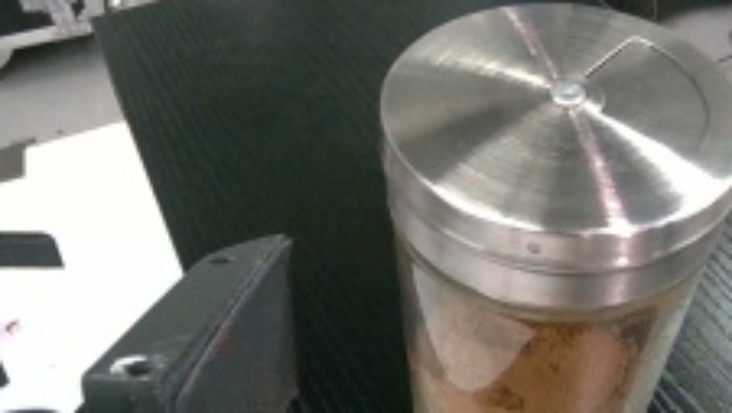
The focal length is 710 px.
I want to know how far the surface at (310, 300) is from the surface at (30, 50). -> About 203.0 centimetres
What is the distance between the camera and the surface at (515, 395)? -> About 10.3 centimetres
If I drew a straight line from the surface at (730, 320) to the surface at (183, 21), how long would it be? -> About 24.7 centimetres
Say the depth of the surface at (496, 47). -> About 10.2 centimetres
